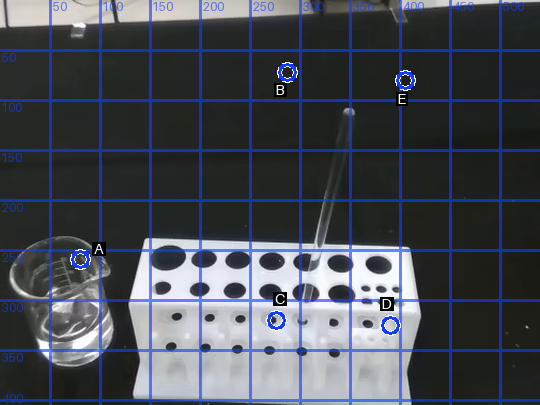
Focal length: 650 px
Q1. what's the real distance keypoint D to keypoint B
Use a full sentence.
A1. A straight line from keypoint D to keypoint B would be 49.5 centimetres long.

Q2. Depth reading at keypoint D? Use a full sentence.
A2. From where the picture was taken, keypoint D is about 51.9 centimetres away.

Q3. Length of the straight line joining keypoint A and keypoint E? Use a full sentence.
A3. Taking depth into account, keypoint A and keypoint E are 53.9 centimetres apart.

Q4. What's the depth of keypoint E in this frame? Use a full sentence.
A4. In camera coordinates, keypoint E has a depth of 90.6 centimetres.

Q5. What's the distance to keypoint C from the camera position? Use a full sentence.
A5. Keypoint C lies at roughly 52.8 centimetres from the camera.

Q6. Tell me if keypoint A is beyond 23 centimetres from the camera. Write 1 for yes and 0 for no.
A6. 1

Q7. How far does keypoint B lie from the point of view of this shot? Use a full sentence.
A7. Measured from the camera, keypoint B is 92.0 centimetres away.

